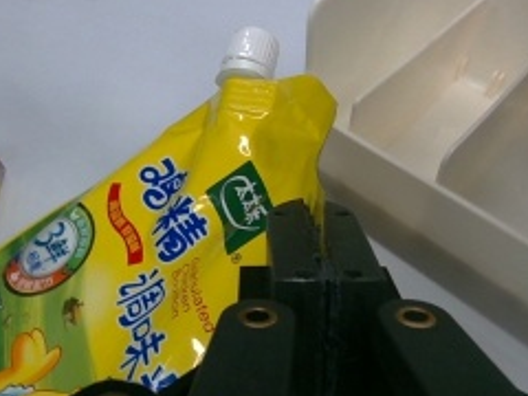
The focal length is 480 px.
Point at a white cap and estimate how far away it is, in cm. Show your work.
Location: (251, 56)
Endpoints: (227, 52), (273, 68)
Size in the image = sqrt((273 - 227)**2 + (68 - 52)**2) = 49 px
True size ~ 1.8 cm
Distance from the camera = focal length * true size / size in the image = 480 * 1.8 / 49 = 17.6 cm
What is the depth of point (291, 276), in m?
0.082
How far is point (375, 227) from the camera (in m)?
0.254
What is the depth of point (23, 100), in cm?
32.1
